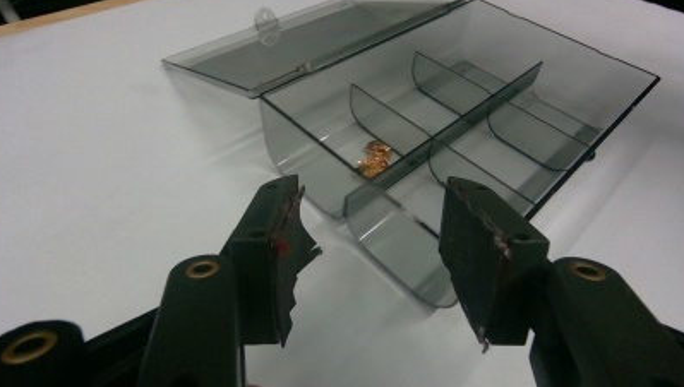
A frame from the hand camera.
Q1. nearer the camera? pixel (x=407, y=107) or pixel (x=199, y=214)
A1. pixel (x=199, y=214)

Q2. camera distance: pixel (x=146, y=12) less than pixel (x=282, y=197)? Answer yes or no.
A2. no

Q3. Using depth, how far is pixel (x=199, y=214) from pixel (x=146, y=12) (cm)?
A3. approximately 22.7 cm

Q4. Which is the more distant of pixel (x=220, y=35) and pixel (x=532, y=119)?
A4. pixel (x=220, y=35)

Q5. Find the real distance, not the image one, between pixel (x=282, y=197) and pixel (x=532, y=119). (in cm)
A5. approximately 21.7 cm

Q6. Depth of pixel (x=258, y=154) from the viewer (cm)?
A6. approximately 21.3 cm

